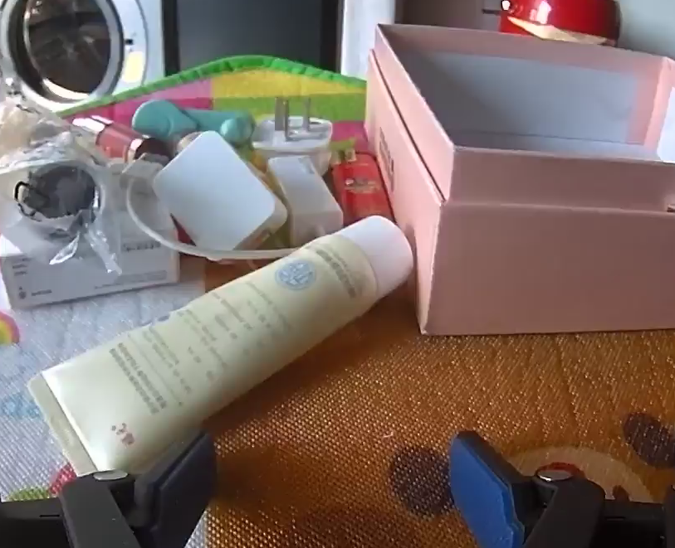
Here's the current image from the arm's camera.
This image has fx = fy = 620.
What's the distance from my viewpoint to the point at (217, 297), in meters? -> 0.196 m
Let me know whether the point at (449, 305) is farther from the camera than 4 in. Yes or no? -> yes
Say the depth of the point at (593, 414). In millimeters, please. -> 185 mm
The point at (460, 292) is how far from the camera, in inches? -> 8.1 in
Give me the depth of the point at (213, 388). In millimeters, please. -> 175 mm
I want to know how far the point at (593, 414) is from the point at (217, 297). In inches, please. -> 5.0 in
